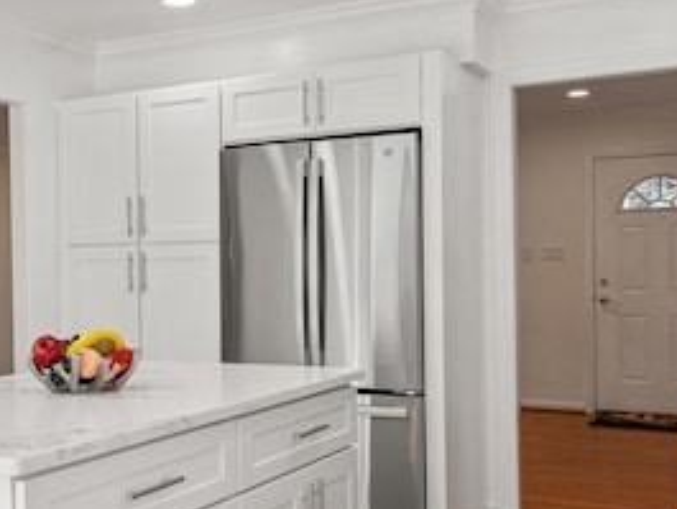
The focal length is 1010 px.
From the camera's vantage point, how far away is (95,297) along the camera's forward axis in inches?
191

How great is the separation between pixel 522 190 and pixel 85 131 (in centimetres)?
461

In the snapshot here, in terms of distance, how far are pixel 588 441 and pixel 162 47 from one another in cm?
396

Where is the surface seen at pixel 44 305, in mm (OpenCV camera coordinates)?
(-1452, 252, 4848)

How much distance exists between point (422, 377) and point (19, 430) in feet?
8.38

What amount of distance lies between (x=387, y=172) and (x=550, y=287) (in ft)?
15.1

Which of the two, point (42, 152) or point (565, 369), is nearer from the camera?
point (42, 152)

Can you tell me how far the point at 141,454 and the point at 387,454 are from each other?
2.41 m

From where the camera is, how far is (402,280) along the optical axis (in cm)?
423

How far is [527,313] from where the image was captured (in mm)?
8653

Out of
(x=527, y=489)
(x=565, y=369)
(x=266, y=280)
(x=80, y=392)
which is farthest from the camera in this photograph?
(x=565, y=369)

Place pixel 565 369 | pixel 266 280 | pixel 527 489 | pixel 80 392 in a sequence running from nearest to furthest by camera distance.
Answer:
pixel 80 392, pixel 266 280, pixel 527 489, pixel 565 369

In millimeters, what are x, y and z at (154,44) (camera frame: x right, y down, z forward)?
(-950, -1082, 5149)

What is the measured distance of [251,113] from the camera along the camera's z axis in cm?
452

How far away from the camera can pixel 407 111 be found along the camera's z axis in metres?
4.24

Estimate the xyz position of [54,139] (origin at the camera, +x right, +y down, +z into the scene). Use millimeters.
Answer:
(-1428, -583, 4958)

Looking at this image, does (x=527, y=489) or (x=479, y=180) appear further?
(x=527, y=489)

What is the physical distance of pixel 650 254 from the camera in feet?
26.9

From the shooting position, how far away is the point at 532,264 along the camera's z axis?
340 inches

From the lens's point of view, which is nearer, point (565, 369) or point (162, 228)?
point (162, 228)

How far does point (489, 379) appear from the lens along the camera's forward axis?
189 inches

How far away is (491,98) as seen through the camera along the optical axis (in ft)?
15.7

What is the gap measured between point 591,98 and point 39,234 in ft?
14.7
